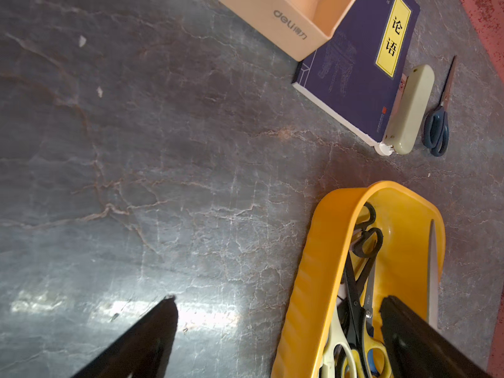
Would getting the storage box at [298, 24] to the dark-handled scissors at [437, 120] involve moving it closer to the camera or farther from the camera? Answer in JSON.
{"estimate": "farther"}
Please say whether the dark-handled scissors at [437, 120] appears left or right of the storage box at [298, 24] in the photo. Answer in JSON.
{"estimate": "right"}
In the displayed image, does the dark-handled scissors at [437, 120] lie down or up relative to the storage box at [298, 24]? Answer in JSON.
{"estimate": "down"}
